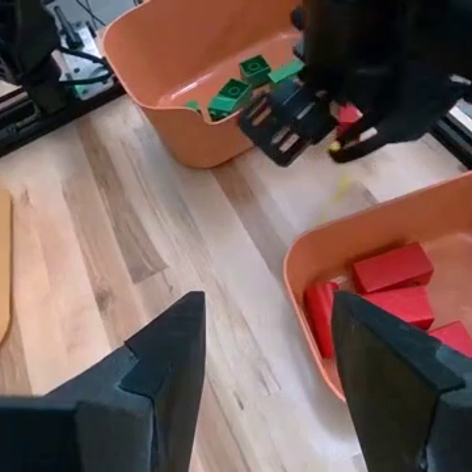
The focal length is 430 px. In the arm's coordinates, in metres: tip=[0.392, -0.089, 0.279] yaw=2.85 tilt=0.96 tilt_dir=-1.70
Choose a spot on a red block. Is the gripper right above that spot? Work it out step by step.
Red block: pixel (397, 269)
Spot straight below the gripper: (318, 450)
Offset right in the picture ≈ 0.083 m
Offset up in the picture ≈ 0.133 m
Picture right, in the arm's axes = (cos(yaw), sin(yaw)) = (cos(2.85), sin(2.85)) = (-0.958, 0.287)
Picture up, in the arm's axes = (-sin(yaw), cos(yaw)) = (-0.287, -0.958)
Move = offset right × picture right + offset up × picture up = 0.083 × (-0.958, 0.287) + 0.133 × (-0.287, -0.958) = (-0.118, -0.104) m
New position = tip + move = (0.392, -0.089) + (-0.118, -0.104) = (0.274, -0.193) m
Distance to move = √((-0.118)² + (-0.104)²) = 0.157 m
Lined up (within 0.02 m)? 0.157 ≥ 0.02, so no
